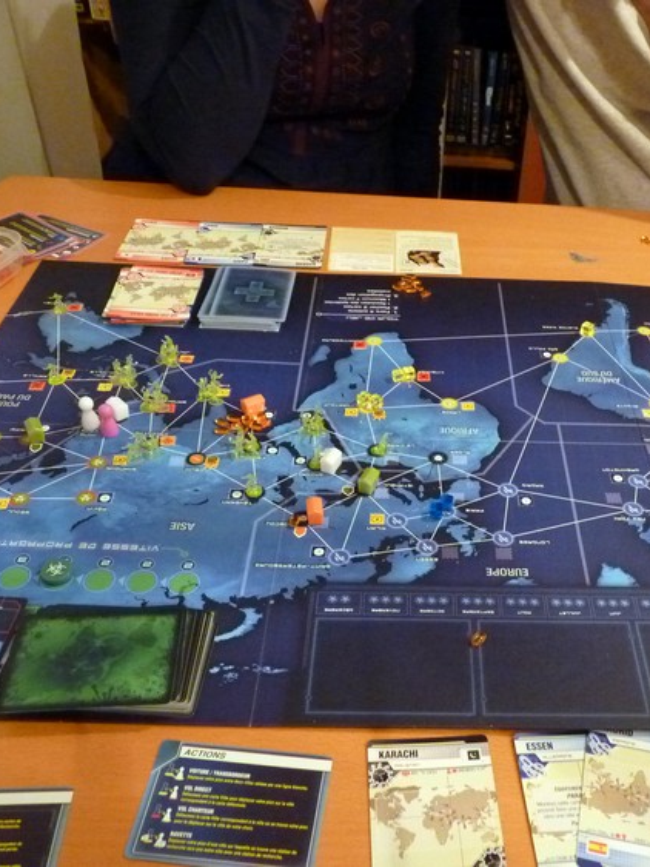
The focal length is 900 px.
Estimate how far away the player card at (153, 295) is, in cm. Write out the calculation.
Edges: (110, 293), (197, 297)
Real span ≈ 7.6 cm
Span in the image = √((197 − 110)² + (297 − 293)²) = 87 px
Depth = focal length × real span / span in the image = 900 × 7.6 / 87 = 78.6 cm
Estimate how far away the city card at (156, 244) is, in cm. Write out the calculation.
Edges: (123, 239), (193, 244)
Real span ≈ 6.9 cm
Span in the image = √((193 − 123)² + (244 − 239)²) = 70 px
Depth = focal length × real span / span in the image = 900 × 6.9 / 70 = 88.7 cm
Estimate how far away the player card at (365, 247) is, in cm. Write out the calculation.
Edges: (328, 249), (395, 249)
Real span ≈ 6.7 cm
Span in the image = 395 − 328 = 67 px
Depth = focal length × real span / span in the image = 900 × 6.7 / 67 = 90.0 cm
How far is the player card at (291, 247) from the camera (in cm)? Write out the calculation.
Edges: (257, 245), (325, 248)
Real span ≈ 6.8 cm
Span in the image = √((325 − 257)² + (248 − 245)²) = 68 px
Depth = focal length × real span / span in the image = 900 × 6.8 / 68 = 90.0 cm
